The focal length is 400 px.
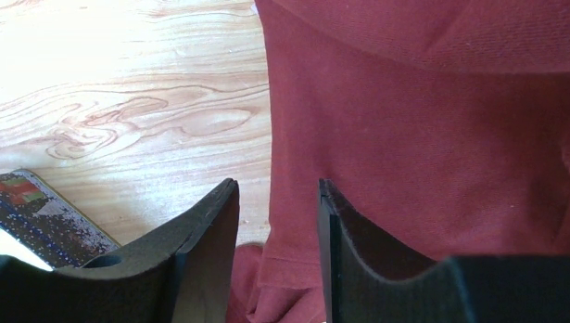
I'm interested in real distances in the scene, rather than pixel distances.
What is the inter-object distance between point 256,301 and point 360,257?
0.153 m

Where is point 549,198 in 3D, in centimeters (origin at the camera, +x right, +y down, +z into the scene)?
(9.4, 1.3, 14.0)

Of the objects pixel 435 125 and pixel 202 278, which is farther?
pixel 435 125

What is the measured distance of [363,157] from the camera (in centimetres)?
18.5

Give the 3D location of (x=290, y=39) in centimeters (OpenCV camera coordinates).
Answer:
(0.3, -6.1, 19.7)

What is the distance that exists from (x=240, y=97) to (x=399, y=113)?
0.106 metres

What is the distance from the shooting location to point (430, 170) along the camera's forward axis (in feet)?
0.557

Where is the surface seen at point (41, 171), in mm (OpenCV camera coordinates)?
(-153, 6, 253)

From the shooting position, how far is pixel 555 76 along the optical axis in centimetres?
11.1

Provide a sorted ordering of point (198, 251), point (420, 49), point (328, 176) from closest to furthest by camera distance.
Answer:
point (198, 251) → point (420, 49) → point (328, 176)

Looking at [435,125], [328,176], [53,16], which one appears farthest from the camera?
[53,16]

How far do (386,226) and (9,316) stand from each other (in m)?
0.165

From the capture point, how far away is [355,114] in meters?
0.186

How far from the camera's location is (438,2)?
0.365 feet

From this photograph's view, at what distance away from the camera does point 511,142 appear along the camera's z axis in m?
0.141

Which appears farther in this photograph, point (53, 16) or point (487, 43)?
point (53, 16)

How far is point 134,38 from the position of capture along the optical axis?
24.2cm

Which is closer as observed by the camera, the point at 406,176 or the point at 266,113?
the point at 406,176

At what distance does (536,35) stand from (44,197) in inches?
10.12

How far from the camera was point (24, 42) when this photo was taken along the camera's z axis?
0.244m

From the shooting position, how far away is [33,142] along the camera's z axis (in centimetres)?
25.1

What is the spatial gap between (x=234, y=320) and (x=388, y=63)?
171 millimetres

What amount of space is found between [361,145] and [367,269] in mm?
123
